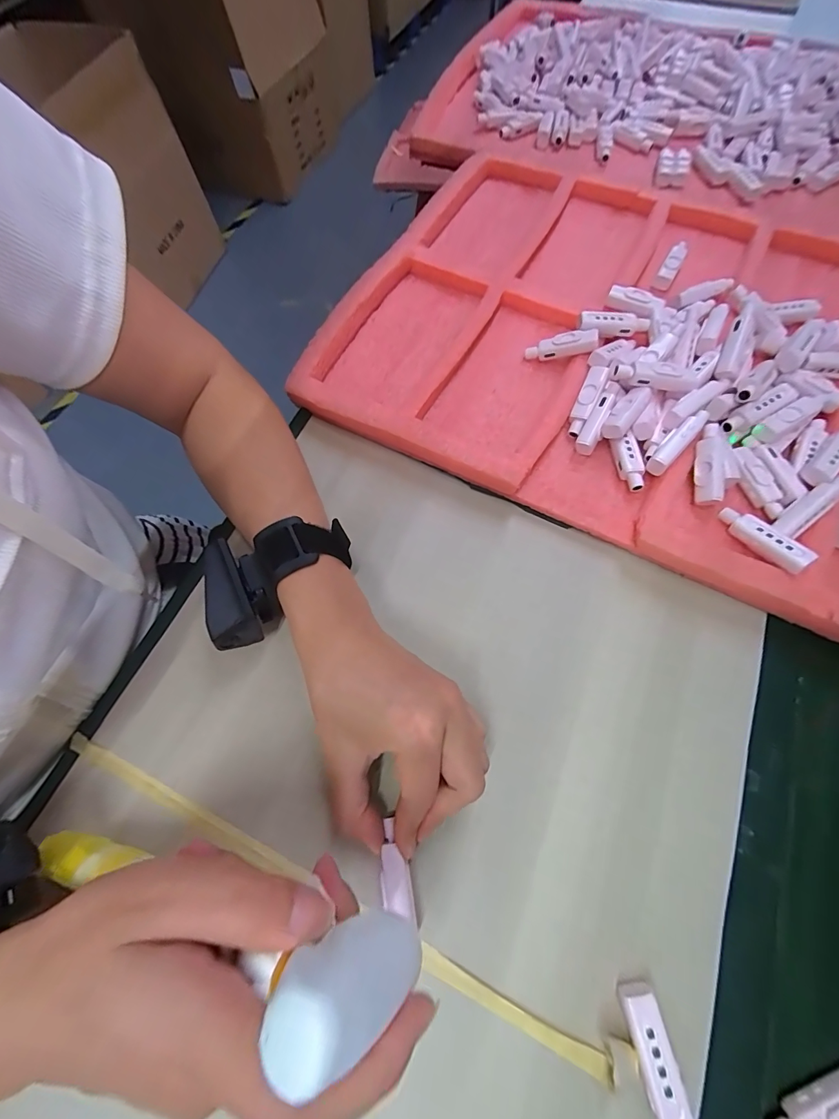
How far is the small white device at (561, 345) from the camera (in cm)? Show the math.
Opposite edges: (524, 353), (599, 338)
Actual span ≈ 6.3 cm
Span in pixels = √((599 - 524)² + (353 - 338)²) = 76 px
Focal length ≈ 400 px
Depth = focal length × actual span / span in pixels = 400 × 6.3 / 76 = 33.2 cm
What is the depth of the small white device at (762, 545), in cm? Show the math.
Opposite edges: (719, 512), (807, 567)
Actual span ≈ 6.8 cm
Span in pixels = √((807 - 719)² + (567 - 512)²) = 104 px
Depth = focal length × actual span / span in pixels = 400 × 6.8 / 104 = 26.2 cm
